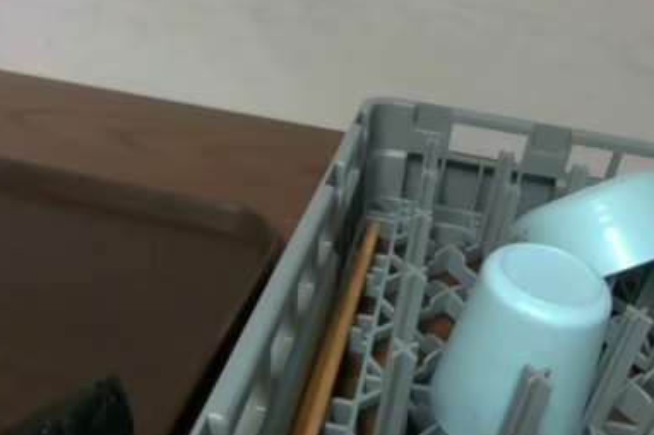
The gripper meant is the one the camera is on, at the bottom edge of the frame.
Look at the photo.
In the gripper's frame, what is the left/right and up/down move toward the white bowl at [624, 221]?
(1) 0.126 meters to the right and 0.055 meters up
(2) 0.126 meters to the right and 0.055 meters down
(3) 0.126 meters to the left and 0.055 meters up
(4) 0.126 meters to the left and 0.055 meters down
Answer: (2)
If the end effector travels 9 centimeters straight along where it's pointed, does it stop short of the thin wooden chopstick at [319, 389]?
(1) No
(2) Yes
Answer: (2)
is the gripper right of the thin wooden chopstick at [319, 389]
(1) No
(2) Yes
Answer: (2)
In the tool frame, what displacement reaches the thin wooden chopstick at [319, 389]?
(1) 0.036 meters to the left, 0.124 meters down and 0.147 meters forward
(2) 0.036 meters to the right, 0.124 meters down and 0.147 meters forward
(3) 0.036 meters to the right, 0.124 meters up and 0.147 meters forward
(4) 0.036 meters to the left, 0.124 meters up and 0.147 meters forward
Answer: (1)
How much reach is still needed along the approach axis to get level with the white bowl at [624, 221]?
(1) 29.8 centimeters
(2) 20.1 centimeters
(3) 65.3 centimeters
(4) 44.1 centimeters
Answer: (2)
